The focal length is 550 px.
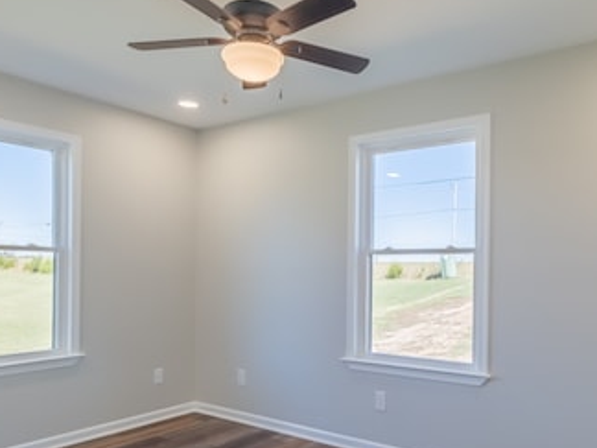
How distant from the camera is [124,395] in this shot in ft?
14.2

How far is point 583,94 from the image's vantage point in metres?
2.95

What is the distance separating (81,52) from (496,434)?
10.9 ft

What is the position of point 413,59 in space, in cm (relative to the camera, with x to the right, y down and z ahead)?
(70, -96, 332)

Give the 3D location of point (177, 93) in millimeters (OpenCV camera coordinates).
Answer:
(-820, -895, 4081)

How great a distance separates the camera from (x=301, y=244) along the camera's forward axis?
4202 millimetres

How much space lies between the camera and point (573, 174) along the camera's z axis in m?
2.95

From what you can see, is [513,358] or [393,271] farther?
[393,271]

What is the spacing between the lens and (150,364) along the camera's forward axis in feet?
14.9

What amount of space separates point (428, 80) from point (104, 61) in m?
2.01

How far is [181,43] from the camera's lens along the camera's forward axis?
2.48 meters

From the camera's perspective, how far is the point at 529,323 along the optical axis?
302cm

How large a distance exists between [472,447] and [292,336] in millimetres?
1587

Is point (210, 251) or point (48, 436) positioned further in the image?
point (210, 251)

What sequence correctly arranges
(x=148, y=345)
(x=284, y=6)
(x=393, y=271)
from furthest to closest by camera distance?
(x=148, y=345) > (x=393, y=271) > (x=284, y=6)

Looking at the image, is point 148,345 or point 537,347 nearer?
point 537,347

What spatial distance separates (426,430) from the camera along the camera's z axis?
11.2 ft

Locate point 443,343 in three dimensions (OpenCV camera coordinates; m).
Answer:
(0.96, 0.79, 3.47)

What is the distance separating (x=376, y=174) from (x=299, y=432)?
201 centimetres

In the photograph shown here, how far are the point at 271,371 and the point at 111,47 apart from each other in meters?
2.50

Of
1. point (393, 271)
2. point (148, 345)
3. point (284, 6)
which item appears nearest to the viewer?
point (284, 6)

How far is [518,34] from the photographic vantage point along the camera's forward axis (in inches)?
115

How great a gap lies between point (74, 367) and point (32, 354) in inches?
11.6
